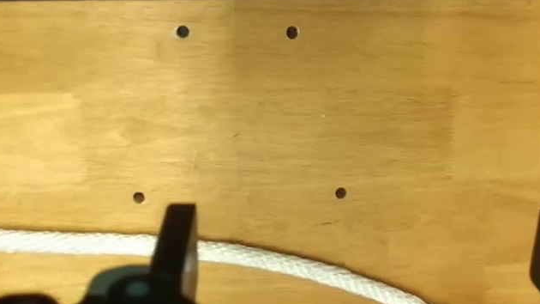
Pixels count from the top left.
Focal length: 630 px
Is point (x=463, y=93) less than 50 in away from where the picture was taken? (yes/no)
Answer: Yes
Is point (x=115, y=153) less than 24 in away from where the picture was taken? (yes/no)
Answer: Yes
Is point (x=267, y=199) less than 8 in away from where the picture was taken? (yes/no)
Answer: No
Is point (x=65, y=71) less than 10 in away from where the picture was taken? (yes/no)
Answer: No
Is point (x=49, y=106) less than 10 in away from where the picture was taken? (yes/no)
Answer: No
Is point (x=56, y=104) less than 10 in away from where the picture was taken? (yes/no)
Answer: No
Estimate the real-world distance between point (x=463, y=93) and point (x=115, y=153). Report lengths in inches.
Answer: 10.6 in
